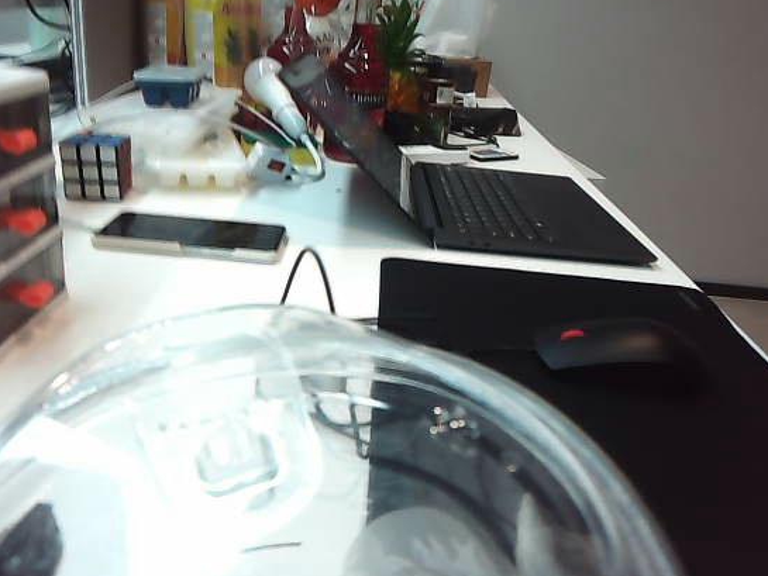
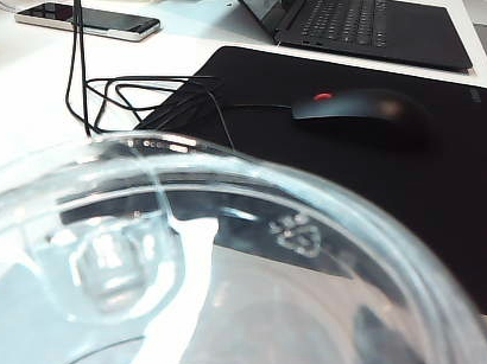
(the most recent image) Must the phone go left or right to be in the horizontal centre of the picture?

right

